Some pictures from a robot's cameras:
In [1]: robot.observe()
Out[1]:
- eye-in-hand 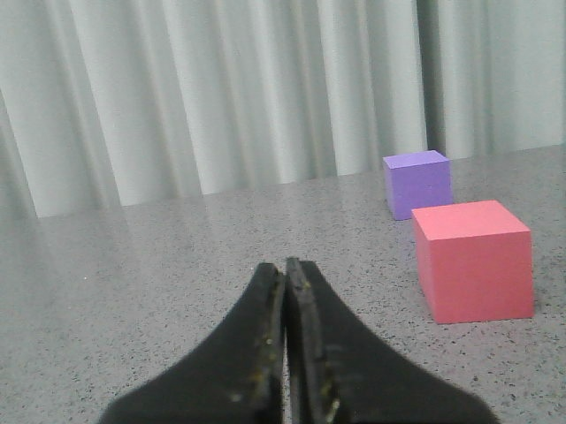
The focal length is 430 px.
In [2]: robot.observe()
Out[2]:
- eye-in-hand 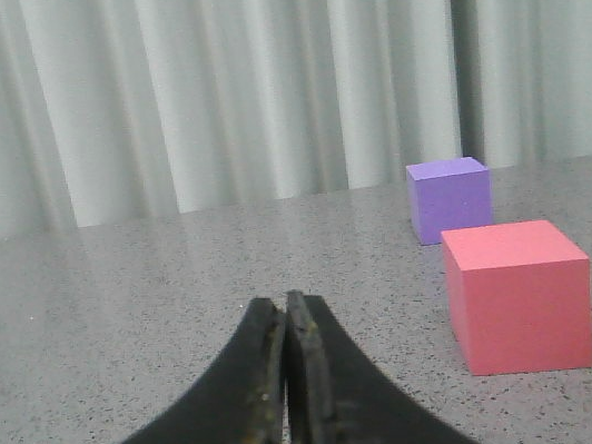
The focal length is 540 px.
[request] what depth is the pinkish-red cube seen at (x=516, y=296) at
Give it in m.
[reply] around 0.28 m
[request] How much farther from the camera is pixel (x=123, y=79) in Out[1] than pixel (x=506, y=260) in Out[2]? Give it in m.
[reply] 0.42 m
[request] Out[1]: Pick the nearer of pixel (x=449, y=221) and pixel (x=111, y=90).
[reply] pixel (x=449, y=221)
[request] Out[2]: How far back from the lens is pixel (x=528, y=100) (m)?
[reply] around 0.69 m
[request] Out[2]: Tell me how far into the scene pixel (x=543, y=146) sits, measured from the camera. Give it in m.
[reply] around 0.72 m
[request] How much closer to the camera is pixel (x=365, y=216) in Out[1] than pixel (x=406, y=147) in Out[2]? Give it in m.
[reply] 0.21 m
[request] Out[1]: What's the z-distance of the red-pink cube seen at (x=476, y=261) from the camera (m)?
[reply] around 0.27 m
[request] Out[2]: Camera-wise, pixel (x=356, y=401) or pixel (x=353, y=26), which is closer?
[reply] pixel (x=356, y=401)
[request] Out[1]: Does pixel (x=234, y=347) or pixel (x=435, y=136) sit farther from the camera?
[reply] pixel (x=435, y=136)
